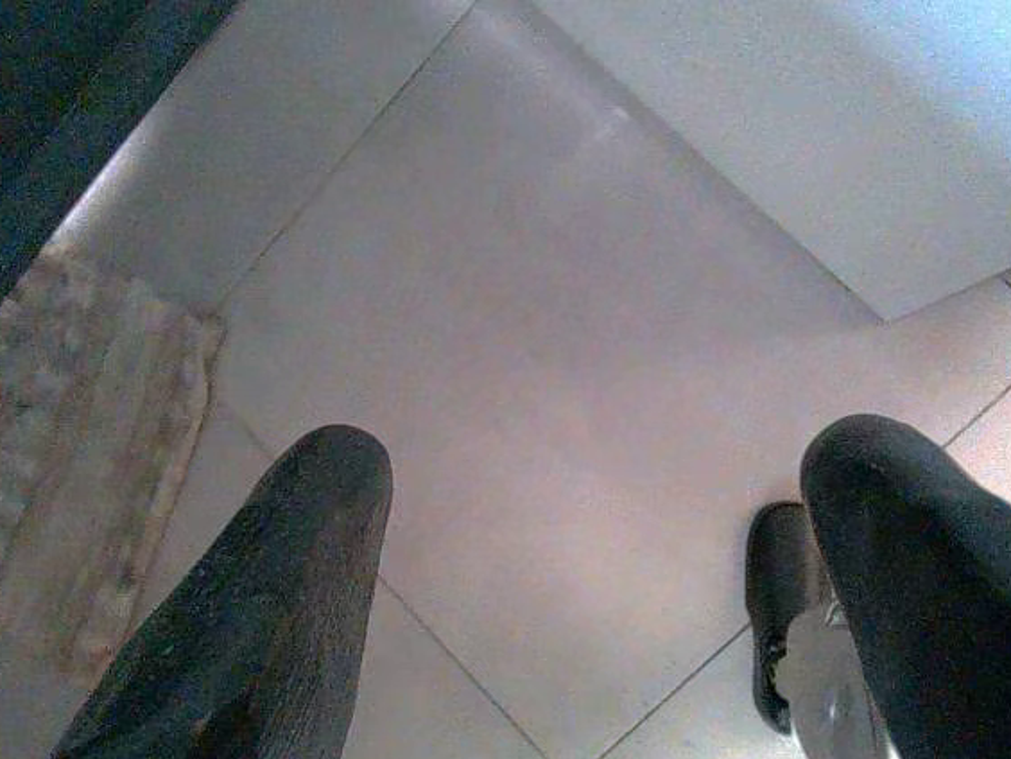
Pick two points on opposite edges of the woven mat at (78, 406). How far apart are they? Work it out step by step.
Physical span ≈ 36.8 cm
Endpoints: (1, 639), (122, 277)
Apparent span = √((122 - 1)² + (639 - 277)²) = 382 px
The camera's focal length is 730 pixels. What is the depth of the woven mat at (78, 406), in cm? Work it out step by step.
Distance = focal length · physical span / apparent span = 730 · 36.8 / 382 = 70.3 cm
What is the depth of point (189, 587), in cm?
6.7
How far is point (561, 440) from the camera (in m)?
0.656
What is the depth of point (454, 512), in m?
0.671
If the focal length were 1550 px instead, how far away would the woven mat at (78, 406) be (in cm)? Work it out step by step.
Distance = focal length · physical span / apparent span = 1550 · 36.8 / 382 = 149.3 cm
